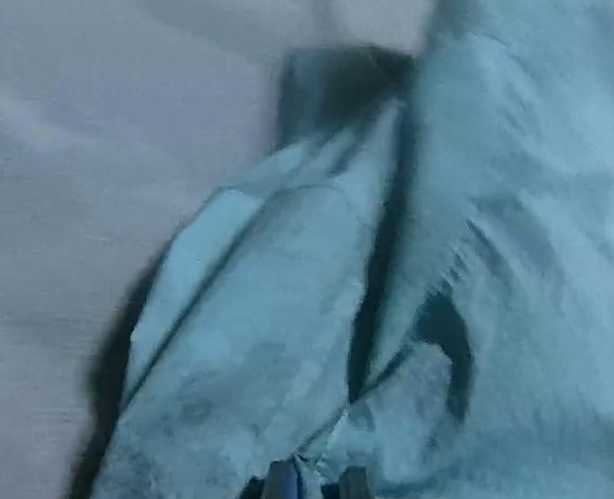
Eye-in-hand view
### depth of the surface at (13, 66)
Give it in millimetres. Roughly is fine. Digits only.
239

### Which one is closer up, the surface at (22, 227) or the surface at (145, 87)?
surface at (22, 227)

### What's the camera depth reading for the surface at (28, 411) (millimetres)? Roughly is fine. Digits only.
164

